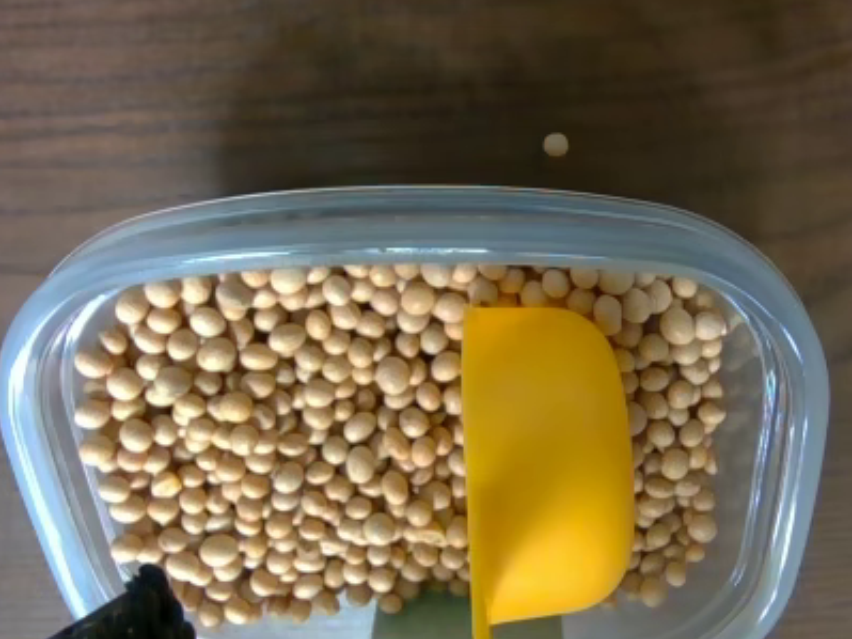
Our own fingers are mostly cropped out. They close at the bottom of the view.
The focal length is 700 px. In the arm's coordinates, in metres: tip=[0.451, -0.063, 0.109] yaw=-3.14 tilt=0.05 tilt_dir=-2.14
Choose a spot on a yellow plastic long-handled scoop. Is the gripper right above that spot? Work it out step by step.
Yellow plastic long-handled scoop: pixel (547, 464)
Spot straight below the gripper: (503, 472)
Gap right in the image ≈ 0.008 m
Gap up in the image ≈ 0.000 m
Image right, in the arm's axes = (cos(yaw), sin(yaw)) = (cos(-3.14), sin(-3.14)) = (-1.000, -0.002)
Image up, in the arm's axes = (-sin(yaw), cos(yaw)) = (0.002, -1.000)
Move = gap right × image right + gap up × image up = 0.008 × (-1.000, -0.002) + 0.000 × (0.002, -1.000) = (-0.008, 0.000) m
New position = tip + move = (0.451, -0.063) + (-0.008, 0.000) = (0.443, -0.063) m
Distance to move = √((-0.008)² + 0.000²) = 0.008 m
Lined up (within 0.02 m)? 0.008 < 0.02, so yes
